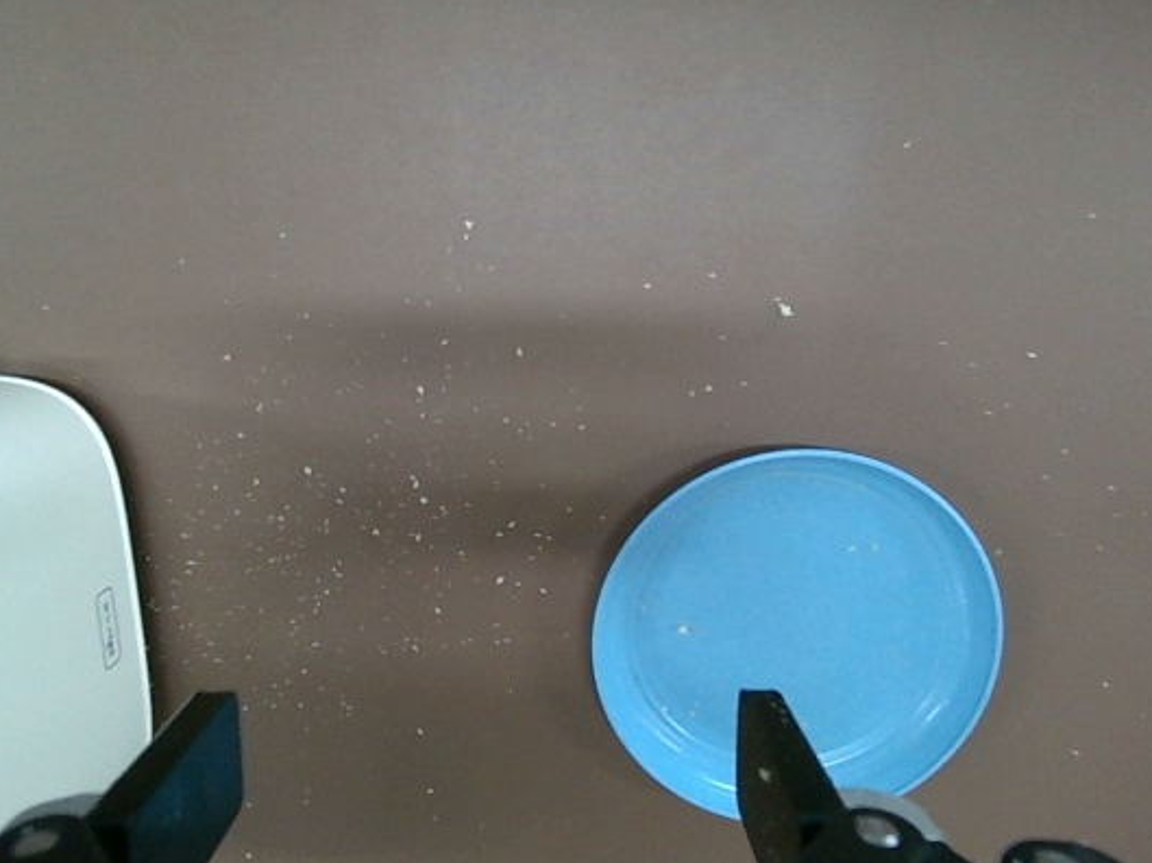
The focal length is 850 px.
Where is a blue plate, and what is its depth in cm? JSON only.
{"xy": [806, 574], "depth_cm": 42.0}
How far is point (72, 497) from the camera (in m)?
0.372
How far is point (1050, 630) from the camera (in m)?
0.433
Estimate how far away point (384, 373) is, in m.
0.411
